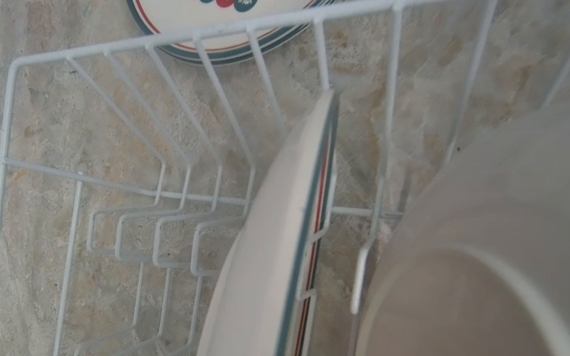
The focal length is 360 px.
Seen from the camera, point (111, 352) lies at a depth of 10.5 in.
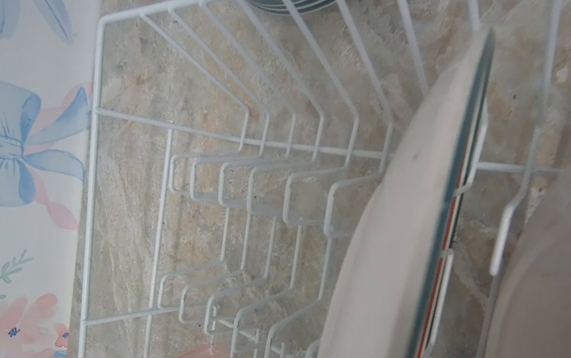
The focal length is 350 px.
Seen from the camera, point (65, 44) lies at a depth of 19.5 in.
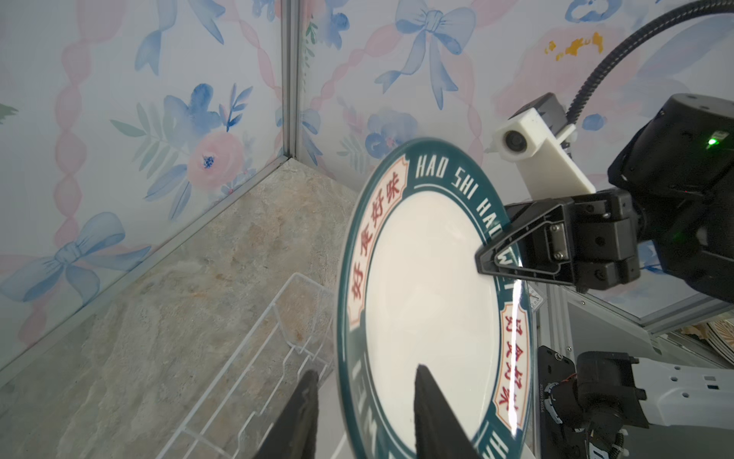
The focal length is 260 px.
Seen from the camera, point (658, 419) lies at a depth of 13.2 in.
